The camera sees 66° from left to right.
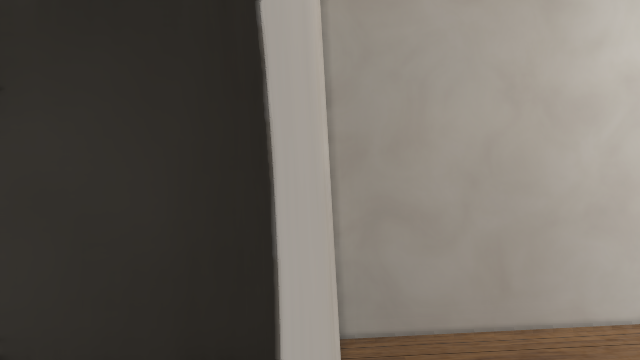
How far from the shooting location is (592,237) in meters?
2.42

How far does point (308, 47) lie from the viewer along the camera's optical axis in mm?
77

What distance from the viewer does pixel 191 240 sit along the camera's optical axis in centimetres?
35.4

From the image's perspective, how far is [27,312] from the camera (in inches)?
6.41

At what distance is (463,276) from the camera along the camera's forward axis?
8.004ft

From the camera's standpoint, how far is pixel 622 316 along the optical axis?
2.43m

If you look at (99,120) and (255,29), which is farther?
(255,29)

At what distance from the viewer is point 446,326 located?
2445mm

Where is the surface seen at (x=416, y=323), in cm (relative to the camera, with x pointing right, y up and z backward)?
(47.8, -71.1, -244.8)

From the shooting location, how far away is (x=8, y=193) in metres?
0.16

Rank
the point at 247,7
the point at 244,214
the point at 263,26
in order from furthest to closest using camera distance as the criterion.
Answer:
the point at 247,7 → the point at 244,214 → the point at 263,26

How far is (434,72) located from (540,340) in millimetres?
1356

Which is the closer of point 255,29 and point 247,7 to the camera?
point 247,7

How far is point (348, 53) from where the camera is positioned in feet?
7.99

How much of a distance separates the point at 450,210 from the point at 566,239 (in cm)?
58.4

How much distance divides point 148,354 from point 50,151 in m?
0.13

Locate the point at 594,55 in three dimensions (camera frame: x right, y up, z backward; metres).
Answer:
(1.338, 0.607, -2.409)

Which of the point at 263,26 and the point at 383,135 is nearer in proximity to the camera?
the point at 263,26

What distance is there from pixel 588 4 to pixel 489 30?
493 millimetres

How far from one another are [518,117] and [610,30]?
0.61 m

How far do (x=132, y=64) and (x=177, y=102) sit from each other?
0.08 metres

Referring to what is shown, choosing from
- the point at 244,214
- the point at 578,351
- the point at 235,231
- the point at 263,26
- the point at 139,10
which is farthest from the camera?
the point at 578,351

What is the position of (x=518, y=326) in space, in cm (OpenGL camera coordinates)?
(97.9, -72.2, -243.8)
